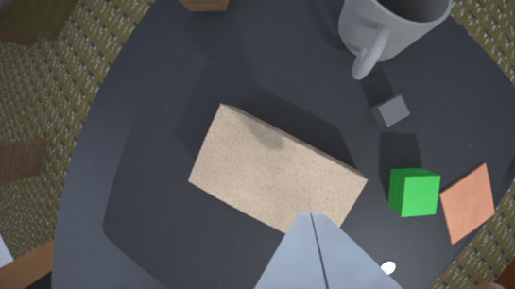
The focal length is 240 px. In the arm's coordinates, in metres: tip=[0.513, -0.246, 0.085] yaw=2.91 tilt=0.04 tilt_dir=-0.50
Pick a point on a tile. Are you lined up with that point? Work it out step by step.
Tile: pixel (467, 203)
Where the gripper would land: (308, 197)
Offset right in the picture ≈ 0.200 m
Offset up in the picture ≈ -0.029 m
Picture right, in the arm's axes = (cos(yaw), sin(yaw)) = (cos(2.91), sin(2.91)) = (-0.973, 0.230)
Picture up, in the arm's axes = (-sin(yaw), cos(yaw)) = (-0.230, -0.973)
Move = offset right * picture right + offset up * picture up = 0.200 * (-0.973, 0.230) + (-0.029) * (-0.230, -0.973) = (-0.188, 0.074) m
New position = tip + move = (0.513, -0.246) + (-0.188, 0.074) = (0.325, -0.172) m
Length of the move = sqrt((-0.188)^2 + 0.074^2) = 0.202 m
Lined up (within 0.02 m)? 0.202 >= 0.02, so no
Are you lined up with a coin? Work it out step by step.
Coin: pixel (388, 266)
Where the gripper would land: (308, 197)
Offset right in the picture ≈ 0.100 m
Offset up in the picture ≈ -0.106 m
Picture right, in the arm's axes = (cos(yaw), sin(yaw)) = (cos(2.91), sin(2.91)) = (-0.973, 0.230)
Picture up, in the arm's axes = (-sin(yaw), cos(yaw)) = (-0.230, -0.973)
Move = offset right * picture right + offset up * picture up = 0.100 * (-0.973, 0.230) + (-0.106) * (-0.230, -0.973) = (-0.073, 0.126) m
New position = tip + move = (0.513, -0.246) + (-0.073, 0.126) = (0.440, -0.120) m
Length of the move = sqrt((-0.073)^2 + 0.126^2) = 0.146 m
Lined up (within 0.02 m)? 0.146 >= 0.02, so no
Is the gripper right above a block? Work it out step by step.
Block: pixel (390, 110)
Where the gripper would land: (308, 197)
Offset right in the picture ≈ 0.076 m
Offset up in the picture ≈ 0.075 m
Picture right, in the arm's axes = (cos(yaw), sin(yaw)) = (cos(2.91), sin(2.91)) = (-0.973, 0.230)
Picture up, in the arm's axes = (-sin(yaw), cos(yaw)) = (-0.230, -0.973)
Move = offset right * picture right + offset up * picture up = 0.076 * (-0.973, 0.230) + 0.075 * (-0.230, -0.973) = (-0.091, -0.055) m
New position = tip + move = (0.513, -0.246) + (-0.091, -0.055) = (0.422, -0.301) m
Length of the move = sqrt((-0.091)^2 + (-0.055)^2) = 0.106 m
Lined up (within 0.02 m)? 0.106 >= 0.02, so no
